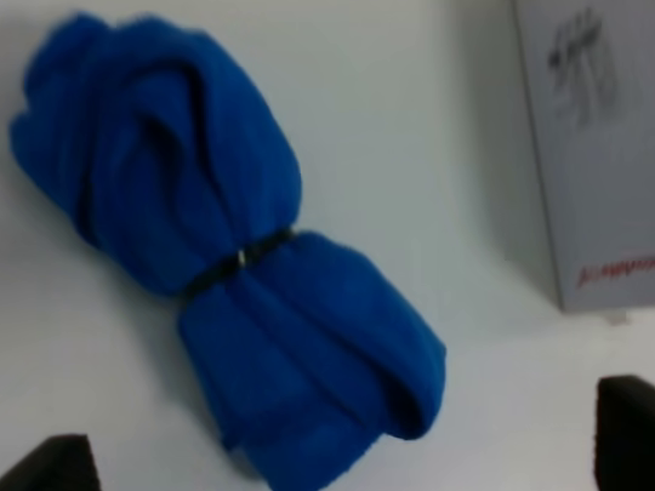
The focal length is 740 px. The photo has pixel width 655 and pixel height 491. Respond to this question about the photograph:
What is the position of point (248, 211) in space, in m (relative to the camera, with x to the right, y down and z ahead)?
(-0.021, -0.009, 0.192)

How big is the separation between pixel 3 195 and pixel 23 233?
0.043ft

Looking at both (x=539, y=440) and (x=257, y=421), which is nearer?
(x=257, y=421)

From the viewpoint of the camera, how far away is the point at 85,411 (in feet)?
0.742

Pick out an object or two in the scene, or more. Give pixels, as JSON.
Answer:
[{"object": "thin dark band", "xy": [234, 263]}]

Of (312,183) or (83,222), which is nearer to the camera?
(83,222)

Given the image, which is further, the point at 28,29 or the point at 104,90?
the point at 28,29

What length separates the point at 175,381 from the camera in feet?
0.775

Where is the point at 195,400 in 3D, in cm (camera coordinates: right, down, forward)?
(-4.2, 4.9, 23.7)

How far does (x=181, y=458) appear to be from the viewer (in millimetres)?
232

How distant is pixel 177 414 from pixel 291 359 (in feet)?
0.189

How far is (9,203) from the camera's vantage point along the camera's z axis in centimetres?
23.2

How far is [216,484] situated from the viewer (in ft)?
0.768

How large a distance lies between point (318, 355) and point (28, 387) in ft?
0.297

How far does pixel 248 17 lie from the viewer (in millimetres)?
270

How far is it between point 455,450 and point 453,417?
11 millimetres

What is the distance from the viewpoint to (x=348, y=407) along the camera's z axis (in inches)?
7.94

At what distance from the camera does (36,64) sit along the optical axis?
205 mm
